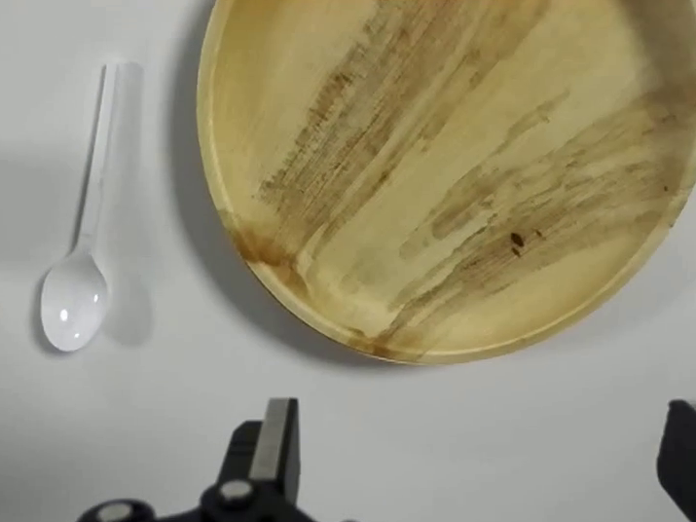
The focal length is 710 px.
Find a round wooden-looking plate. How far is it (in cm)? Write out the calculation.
Location: (473, 167)
Edge pixels: (206, 178), (695, 178)
Size in pixels = 695 - 206 = 489 px
True size ≈ 24.7 cm
Depth = focal length · true size / size in pixels = 710 · 24.7 / 489 = 35.9 cm
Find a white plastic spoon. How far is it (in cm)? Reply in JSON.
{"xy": [74, 302], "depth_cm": 42.5}
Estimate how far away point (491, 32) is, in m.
0.35
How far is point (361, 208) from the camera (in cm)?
38.8
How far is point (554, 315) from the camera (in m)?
0.40
